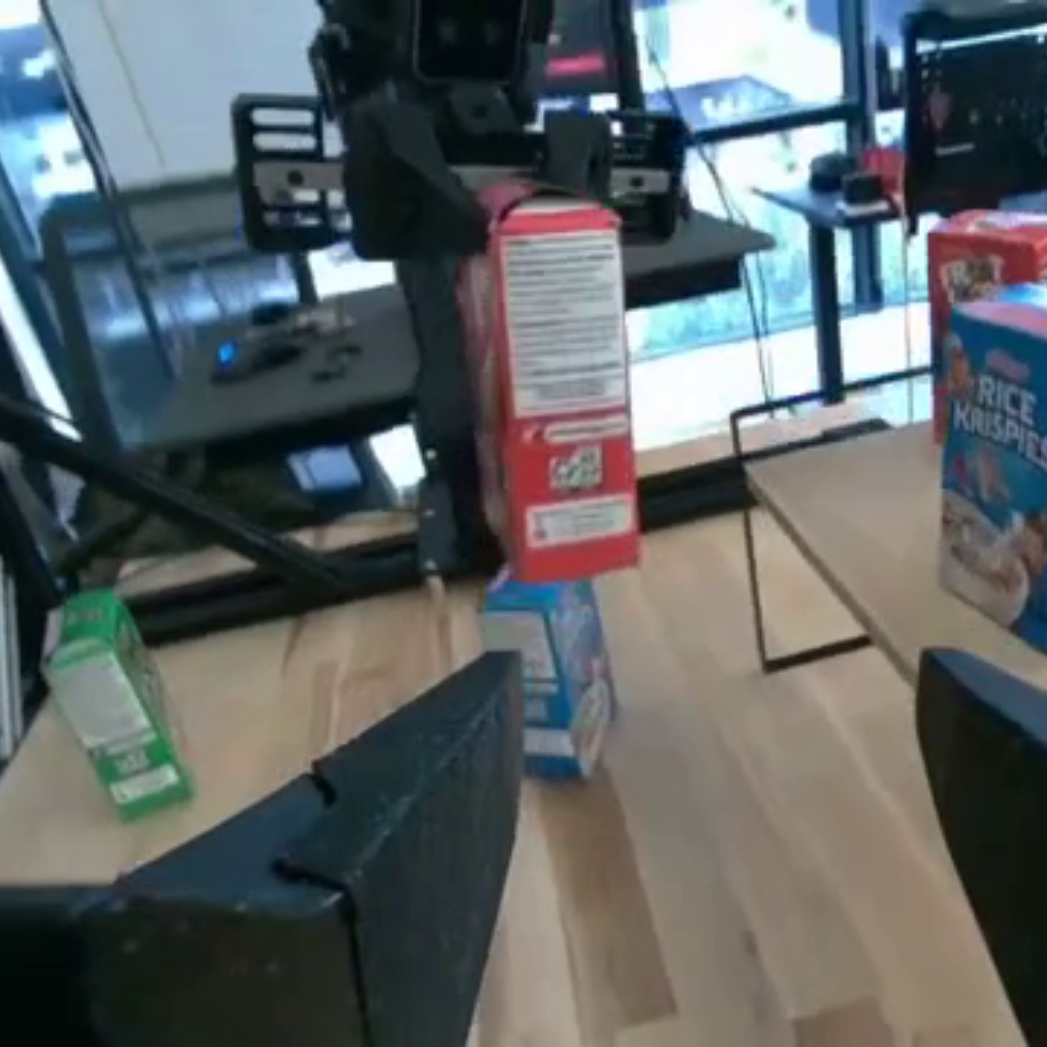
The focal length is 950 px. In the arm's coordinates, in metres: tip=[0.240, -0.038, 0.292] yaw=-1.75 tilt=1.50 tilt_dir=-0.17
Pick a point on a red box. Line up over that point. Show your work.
Red box: pixel (545, 286)
Going straight down, the gripper lands: below the image
Error right in the image ≈ -0.040 m
Error up in the image ≈ 0.197 m
Image right, in the arm's axes = (cos(yaw), sin(yaw)) = (cos(-1.75), sin(-1.75)) = (-0.178, -0.984)
Image up, in the arm's axes = (-sin(yaw), cos(yaw)) = (0.984, -0.178)
Move = error right × image right + error up × image up = -0.040 × (-0.178, -0.984) + 0.197 × (0.984, -0.178) = (0.201, 0.004) m
Target = tip + move = (0.240, -0.038) + (0.201, 0.004) = (0.441, -0.034) m
Distance to move = √(0.201² + 0.004²) = 0.201 m
Already lined up (within 0.02 m)? 0.201 ≥ 0.02, so no
